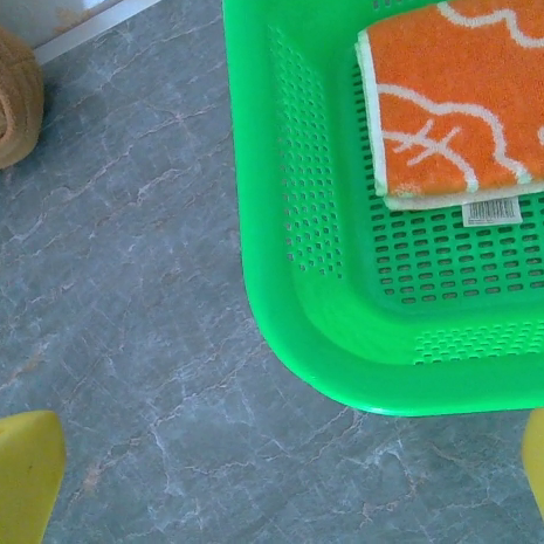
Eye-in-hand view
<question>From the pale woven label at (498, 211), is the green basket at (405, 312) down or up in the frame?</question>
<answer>Down</answer>
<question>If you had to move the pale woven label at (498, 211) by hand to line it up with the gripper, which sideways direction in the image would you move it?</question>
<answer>Left</answer>
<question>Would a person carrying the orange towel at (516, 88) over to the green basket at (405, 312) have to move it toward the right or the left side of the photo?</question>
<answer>Left</answer>
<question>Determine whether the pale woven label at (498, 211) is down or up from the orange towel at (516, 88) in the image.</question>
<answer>Down</answer>
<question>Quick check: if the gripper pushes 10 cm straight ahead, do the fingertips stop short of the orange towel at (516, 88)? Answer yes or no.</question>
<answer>Yes</answer>
